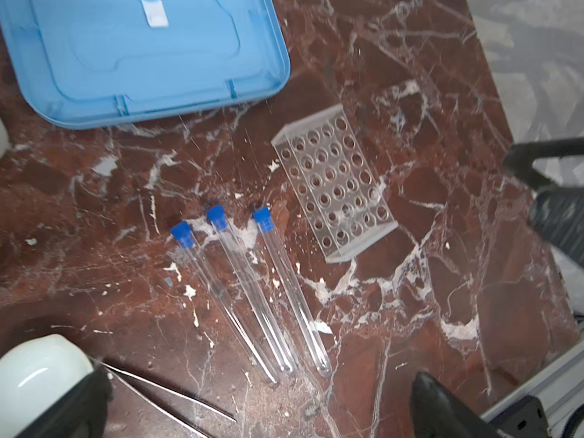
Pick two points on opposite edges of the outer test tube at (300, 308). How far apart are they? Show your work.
Physical span ~ 16.4 cm
Opposite edges: (259, 209), (328, 375)
Apparent span = sqrt((328 - 259)**2 + (375 - 209)**2) = 180 px
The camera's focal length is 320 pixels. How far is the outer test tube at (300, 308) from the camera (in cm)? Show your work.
Depth = focal length * physical span / apparent span = 320 * 16.4 / 180 = 29.2 cm
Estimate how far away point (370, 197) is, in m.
0.360
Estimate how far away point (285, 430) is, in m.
0.283
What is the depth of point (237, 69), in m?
0.324
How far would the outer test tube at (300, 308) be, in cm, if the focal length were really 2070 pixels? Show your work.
Depth = focal length * physical span / apparent span = 2070 * 16.4 / 180 = 188.6 cm
